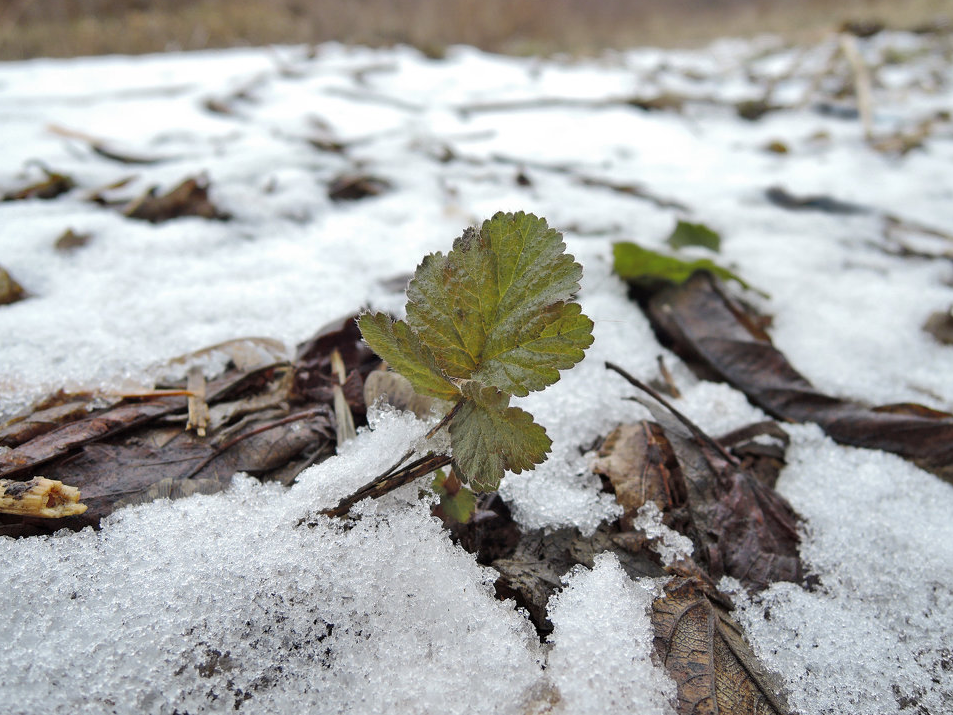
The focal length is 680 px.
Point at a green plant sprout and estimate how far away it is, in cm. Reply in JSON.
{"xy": [484, 344], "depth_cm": 13.3}
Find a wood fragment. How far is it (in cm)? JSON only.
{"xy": [859, 82], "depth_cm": 51.2}
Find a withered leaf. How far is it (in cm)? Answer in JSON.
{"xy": [731, 510], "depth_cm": 14.4}
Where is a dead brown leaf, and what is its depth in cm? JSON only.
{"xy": [642, 472], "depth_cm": 14.9}
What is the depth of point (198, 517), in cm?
13.2
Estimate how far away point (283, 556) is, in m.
0.12
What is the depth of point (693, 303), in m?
0.21
